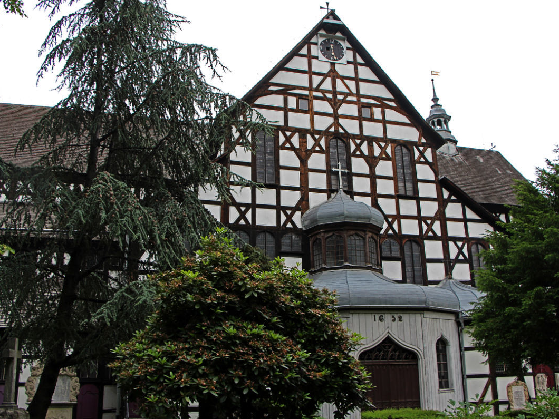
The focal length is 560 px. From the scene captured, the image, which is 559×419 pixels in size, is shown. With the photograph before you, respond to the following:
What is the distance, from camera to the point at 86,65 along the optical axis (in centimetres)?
1166

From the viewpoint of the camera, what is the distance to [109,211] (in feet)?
33.3

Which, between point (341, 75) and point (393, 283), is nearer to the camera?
point (393, 283)

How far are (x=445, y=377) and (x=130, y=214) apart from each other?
36.4ft

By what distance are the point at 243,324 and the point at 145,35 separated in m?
6.78

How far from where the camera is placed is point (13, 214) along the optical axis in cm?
1105

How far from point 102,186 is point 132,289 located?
77.5 inches

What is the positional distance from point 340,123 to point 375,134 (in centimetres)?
154

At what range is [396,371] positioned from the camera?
15.6 meters

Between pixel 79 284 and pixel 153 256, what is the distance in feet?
6.32

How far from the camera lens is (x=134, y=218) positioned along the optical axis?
10.2 metres

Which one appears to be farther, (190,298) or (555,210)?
(555,210)

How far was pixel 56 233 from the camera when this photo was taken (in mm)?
11007

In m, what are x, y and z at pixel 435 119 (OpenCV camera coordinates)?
(11.27, -6.47, 40.74)

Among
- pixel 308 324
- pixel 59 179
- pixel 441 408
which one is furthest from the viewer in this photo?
pixel 441 408

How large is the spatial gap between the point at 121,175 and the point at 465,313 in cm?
1313

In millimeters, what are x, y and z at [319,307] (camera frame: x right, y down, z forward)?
(675, 1658, 9559)

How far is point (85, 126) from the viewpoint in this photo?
11.7 meters

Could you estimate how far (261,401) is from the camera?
8460 mm

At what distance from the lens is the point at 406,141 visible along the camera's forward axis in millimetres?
23192

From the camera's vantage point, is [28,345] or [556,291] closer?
[28,345]

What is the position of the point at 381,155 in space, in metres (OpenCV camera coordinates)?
(4.08, -2.15, 22.57)

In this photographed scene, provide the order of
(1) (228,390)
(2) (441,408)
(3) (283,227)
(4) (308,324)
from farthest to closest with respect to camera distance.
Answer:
(3) (283,227), (2) (441,408), (4) (308,324), (1) (228,390)
